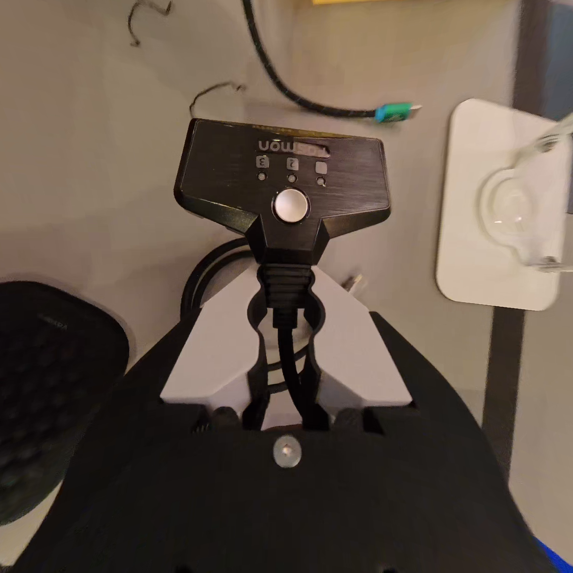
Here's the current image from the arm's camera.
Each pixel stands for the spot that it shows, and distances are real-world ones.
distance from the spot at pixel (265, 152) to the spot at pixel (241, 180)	0.6 inches
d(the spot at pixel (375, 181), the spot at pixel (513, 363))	12.7 inches
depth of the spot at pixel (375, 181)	4.4 inches
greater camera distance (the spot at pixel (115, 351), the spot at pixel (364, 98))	The spot at pixel (364, 98)
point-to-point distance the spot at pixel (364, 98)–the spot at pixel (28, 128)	12.1 inches
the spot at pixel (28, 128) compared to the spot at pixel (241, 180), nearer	The spot at pixel (241, 180)
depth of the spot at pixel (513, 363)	11.3 inches
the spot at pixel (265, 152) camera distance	4.1 inches
